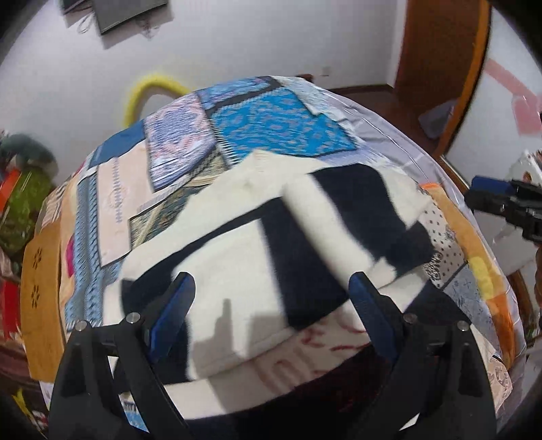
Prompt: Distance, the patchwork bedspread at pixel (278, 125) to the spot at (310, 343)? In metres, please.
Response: 0.431 m

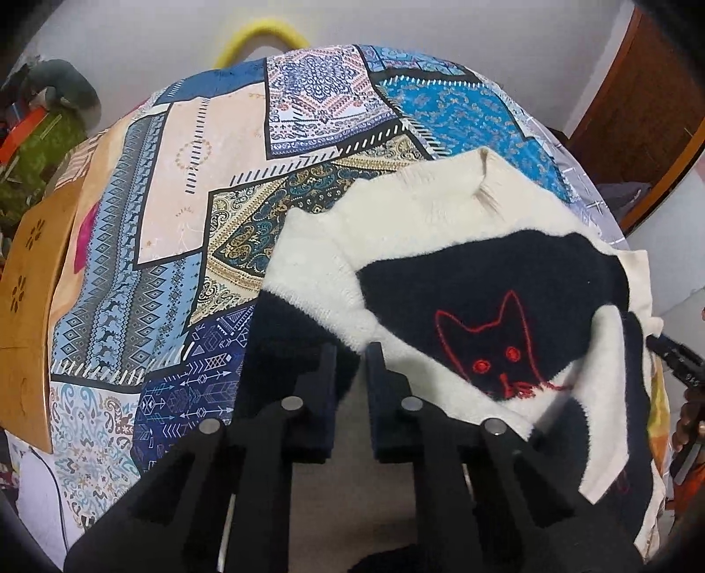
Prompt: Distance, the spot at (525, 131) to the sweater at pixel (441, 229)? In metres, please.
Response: 0.339 m

